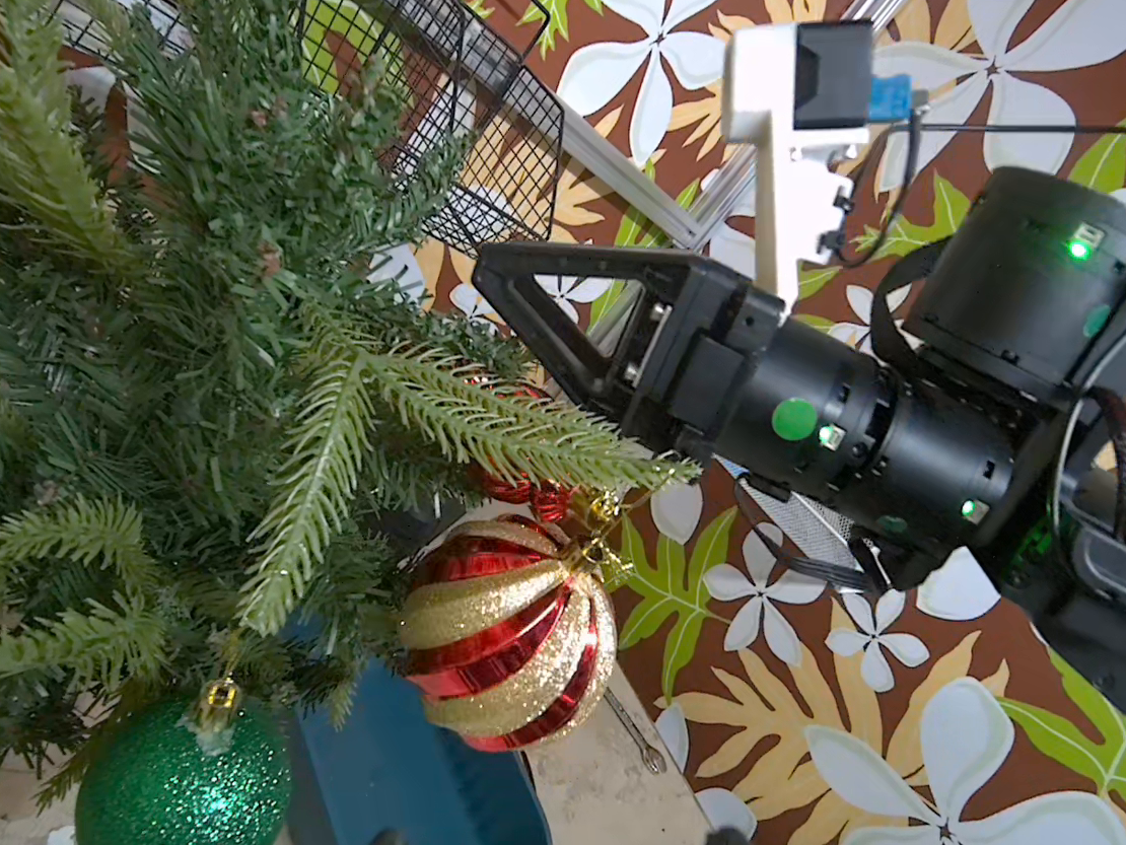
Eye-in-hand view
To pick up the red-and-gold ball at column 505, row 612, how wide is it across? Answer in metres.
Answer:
Maybe 0.071 metres.
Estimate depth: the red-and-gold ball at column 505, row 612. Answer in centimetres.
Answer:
Its depth is about 22.1 centimetres.
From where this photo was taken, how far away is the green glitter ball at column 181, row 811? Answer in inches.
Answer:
Estimated at 7.2 inches.
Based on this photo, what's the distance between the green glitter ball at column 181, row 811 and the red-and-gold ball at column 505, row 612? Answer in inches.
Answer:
Around 4.0 inches, point to point.
